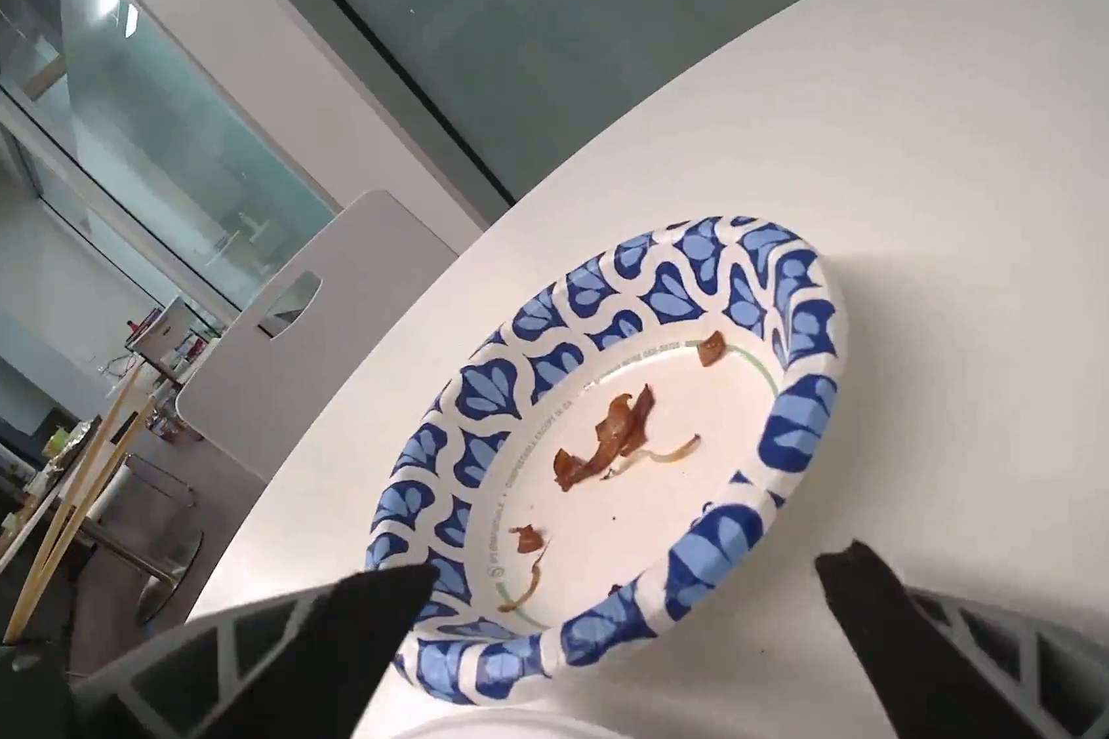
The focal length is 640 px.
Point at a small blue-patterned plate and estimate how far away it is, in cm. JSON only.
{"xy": [640, 544], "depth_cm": 20.7}
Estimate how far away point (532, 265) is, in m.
0.438
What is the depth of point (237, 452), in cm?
84.6
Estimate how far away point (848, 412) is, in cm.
19.0
